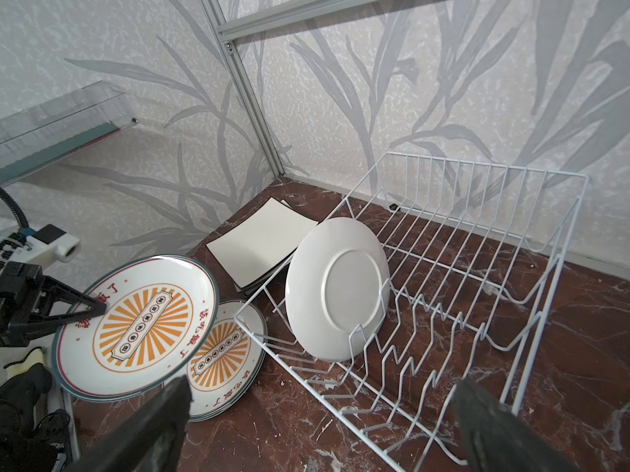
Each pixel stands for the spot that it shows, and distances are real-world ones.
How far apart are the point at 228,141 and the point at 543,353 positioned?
2.757 ft

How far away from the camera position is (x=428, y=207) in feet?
1.98

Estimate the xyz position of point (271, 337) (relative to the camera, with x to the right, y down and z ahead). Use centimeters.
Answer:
(-7.4, 16.0, 44.9)

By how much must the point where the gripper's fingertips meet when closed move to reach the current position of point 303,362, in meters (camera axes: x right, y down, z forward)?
(-0.019, 0.144, 0.342)

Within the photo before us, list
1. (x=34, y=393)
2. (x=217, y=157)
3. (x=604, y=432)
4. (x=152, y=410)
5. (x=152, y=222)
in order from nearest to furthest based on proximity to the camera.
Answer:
(x=152, y=410)
(x=604, y=432)
(x=34, y=393)
(x=152, y=222)
(x=217, y=157)

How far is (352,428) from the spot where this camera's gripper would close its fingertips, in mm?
211

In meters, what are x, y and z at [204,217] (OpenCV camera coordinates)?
(-0.342, -0.054, 0.829)

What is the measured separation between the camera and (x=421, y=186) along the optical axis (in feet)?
1.93

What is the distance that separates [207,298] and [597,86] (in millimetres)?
568

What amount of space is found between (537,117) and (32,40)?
34.32 inches

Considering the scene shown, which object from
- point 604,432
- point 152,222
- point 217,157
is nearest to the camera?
point 604,432

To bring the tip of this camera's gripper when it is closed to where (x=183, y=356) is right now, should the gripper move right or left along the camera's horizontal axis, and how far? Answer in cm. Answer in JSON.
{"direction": "left", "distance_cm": 16.4}

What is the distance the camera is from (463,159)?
1.603 ft

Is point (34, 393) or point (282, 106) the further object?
point (282, 106)

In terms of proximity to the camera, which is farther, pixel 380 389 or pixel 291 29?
pixel 291 29

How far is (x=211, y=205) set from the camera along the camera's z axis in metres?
0.83

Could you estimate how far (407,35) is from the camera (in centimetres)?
42.9

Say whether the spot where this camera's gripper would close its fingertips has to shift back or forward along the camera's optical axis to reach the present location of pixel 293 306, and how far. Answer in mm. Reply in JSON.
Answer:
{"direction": "forward", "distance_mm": 247}

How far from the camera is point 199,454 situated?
0.39 metres

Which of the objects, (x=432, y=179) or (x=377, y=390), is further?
(x=432, y=179)

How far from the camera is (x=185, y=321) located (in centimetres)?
37.8

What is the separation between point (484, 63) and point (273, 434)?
0.59 m

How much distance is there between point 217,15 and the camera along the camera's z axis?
2.207 feet

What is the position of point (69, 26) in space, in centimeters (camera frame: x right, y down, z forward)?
(-47.8, -38.5, 52.7)

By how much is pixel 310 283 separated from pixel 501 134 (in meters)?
0.38

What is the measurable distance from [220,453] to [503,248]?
1.820 ft

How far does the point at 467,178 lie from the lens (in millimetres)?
504
